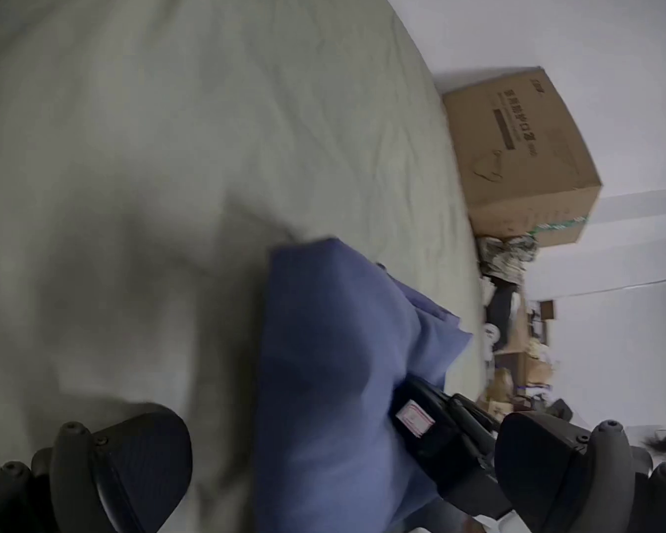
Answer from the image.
Tell me the depth offset from the spot at (158, 164) to the spot at (417, 106).
~15.0 inches
Find the distance between the spot at (517, 131) and the camera.
~31.5 inches
Along the viewing direction, how far away is the spot at (407, 48)?
~23.1 inches
Let me know whether the spot at (152, 304) is farther from the camera than 6 inches. Write 1 for yes and 0 for no.
0
Taking depth into account, what's the distance between the spot at (152, 304) and the spot at (122, 280)?
~0.5 inches
